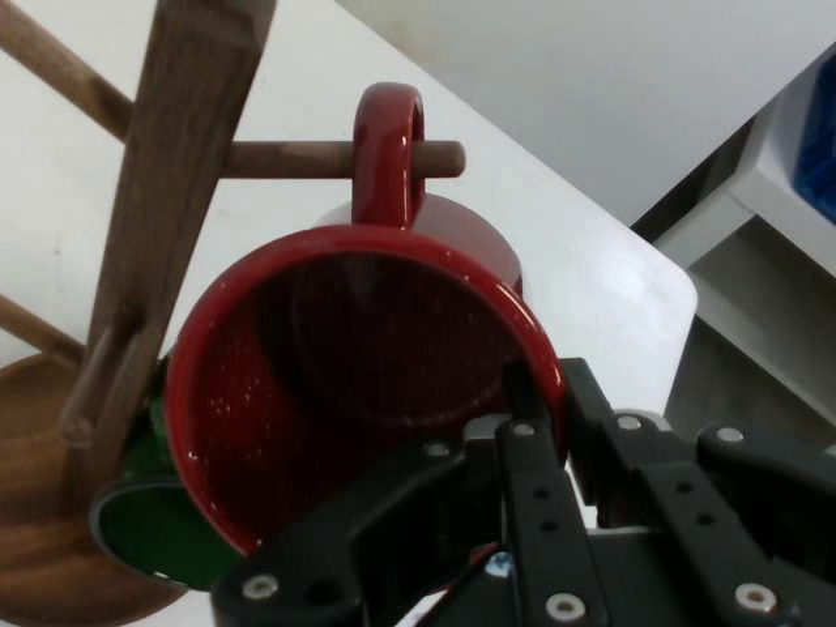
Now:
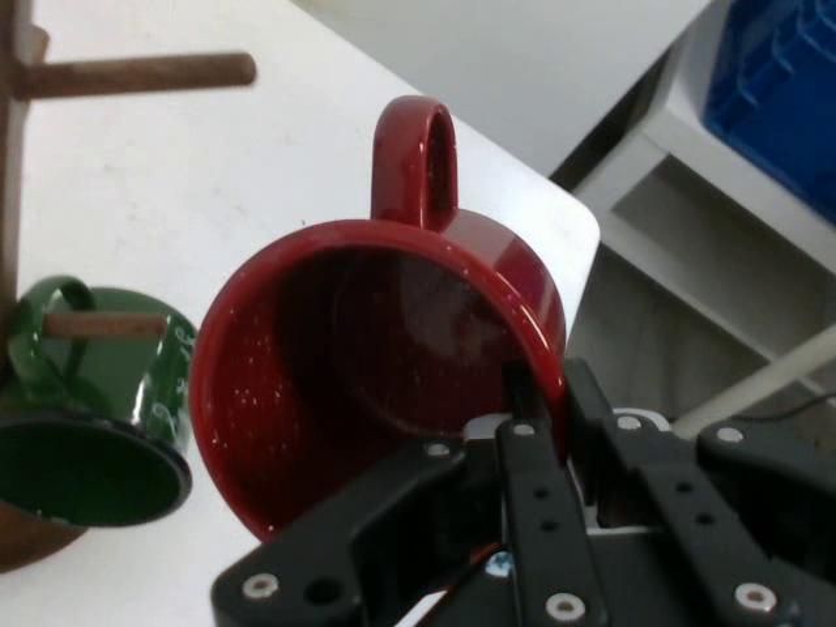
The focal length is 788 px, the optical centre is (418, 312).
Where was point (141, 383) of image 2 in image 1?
hidden
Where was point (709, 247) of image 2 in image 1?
[788, 311]
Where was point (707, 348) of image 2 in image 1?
[778, 414]
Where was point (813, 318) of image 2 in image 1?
out of view
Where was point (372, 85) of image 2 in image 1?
[473, 137]
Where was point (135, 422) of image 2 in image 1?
hidden
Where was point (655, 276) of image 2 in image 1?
[731, 338]
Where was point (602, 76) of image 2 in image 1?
[692, 134]
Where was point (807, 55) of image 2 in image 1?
out of view
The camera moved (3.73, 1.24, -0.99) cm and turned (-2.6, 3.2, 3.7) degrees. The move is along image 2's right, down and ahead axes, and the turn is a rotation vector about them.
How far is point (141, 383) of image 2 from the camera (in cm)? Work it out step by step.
Match in image 1: hidden, so can't triangulate
Depth: about 31.7 cm
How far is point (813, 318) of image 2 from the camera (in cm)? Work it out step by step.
Match in image 1: out of view, so can't triangulate
Depth: about 146.7 cm
